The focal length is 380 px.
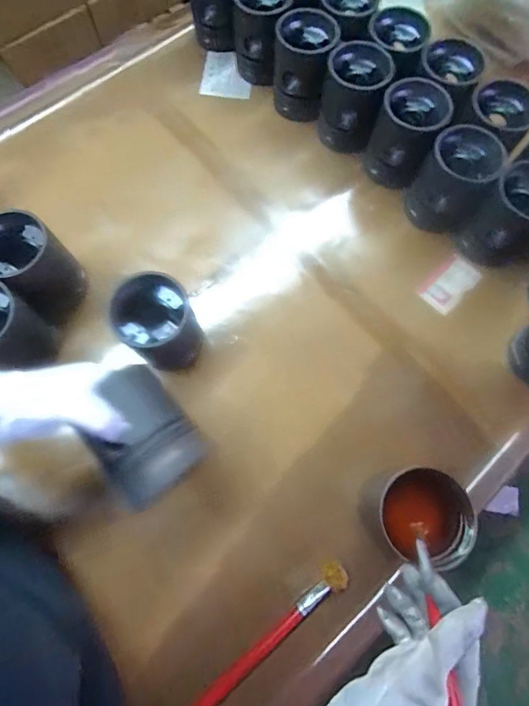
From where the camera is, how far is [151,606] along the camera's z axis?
0.43 meters

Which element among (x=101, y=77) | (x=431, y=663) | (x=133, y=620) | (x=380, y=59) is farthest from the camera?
(x=101, y=77)

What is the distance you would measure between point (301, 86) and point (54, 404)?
593 mm

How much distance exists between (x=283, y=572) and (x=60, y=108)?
2.548 feet

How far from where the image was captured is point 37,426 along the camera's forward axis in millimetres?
305

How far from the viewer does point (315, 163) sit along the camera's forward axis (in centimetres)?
61.8

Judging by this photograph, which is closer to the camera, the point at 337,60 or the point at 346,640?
the point at 346,640

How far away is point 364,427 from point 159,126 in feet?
1.97

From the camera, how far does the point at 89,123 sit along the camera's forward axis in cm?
62.8

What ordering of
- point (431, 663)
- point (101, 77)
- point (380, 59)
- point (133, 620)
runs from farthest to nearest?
point (101, 77) > point (380, 59) > point (133, 620) > point (431, 663)

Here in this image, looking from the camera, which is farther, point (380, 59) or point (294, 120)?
point (294, 120)

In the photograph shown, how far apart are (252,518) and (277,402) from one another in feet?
0.53

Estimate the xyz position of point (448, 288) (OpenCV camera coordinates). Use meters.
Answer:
(0.273, -0.095, 0.559)

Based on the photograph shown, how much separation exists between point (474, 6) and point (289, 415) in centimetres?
76.1

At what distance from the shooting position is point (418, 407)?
543mm

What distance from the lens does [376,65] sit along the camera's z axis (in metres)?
0.56

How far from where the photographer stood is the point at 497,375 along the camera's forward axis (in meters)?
0.56

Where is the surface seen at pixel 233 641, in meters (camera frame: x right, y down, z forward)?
(-0.035, 0.318, 0.416)

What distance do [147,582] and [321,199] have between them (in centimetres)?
58.2

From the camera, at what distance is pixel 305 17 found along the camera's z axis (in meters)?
0.57

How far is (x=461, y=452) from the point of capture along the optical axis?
494 millimetres

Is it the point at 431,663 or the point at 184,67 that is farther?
the point at 184,67

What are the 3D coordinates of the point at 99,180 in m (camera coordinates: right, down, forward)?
(-0.274, -0.287, 0.627)
